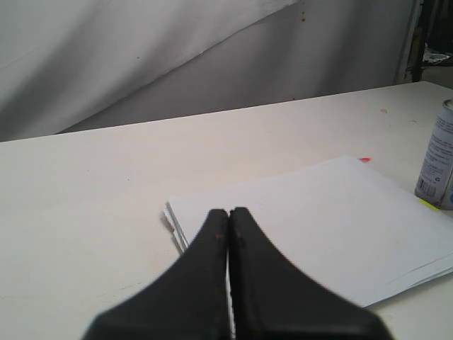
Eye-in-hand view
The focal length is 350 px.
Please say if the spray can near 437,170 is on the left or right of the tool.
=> right
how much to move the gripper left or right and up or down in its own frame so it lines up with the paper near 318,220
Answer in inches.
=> right by 4.5 inches, down by 6.1 inches
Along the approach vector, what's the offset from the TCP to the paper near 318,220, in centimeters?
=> about 27.4 centimeters
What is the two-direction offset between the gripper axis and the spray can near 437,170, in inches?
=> right by 10.6 inches, down by 4.1 inches
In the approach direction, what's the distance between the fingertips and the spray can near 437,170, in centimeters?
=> about 31.2 centimeters
